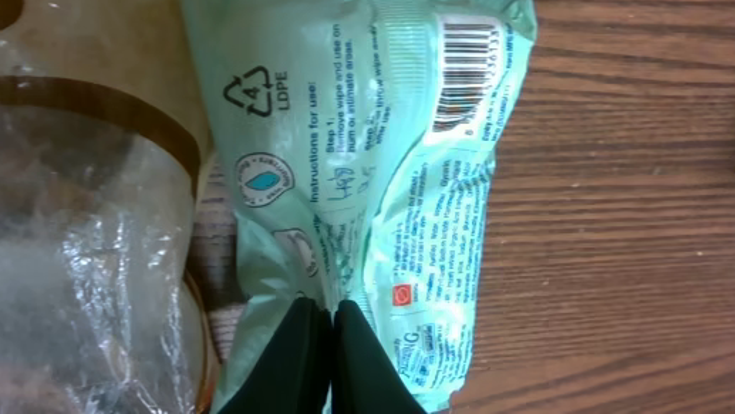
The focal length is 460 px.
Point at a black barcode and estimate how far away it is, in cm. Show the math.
Pixel: (471, 34)
Edge pixels: (463, 122), (472, 17)
Size in pixels = √((472 - 463)² + (122 - 17)²) = 105 px
Real size ≈ 2.2 cm
Distance = focal length × real size / size in pixels = 460 × 2.2 / 105 = 9.6 cm
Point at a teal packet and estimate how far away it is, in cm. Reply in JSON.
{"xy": [360, 64], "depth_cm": 8.8}
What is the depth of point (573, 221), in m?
0.15
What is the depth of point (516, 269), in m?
0.15
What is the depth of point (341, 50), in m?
0.09
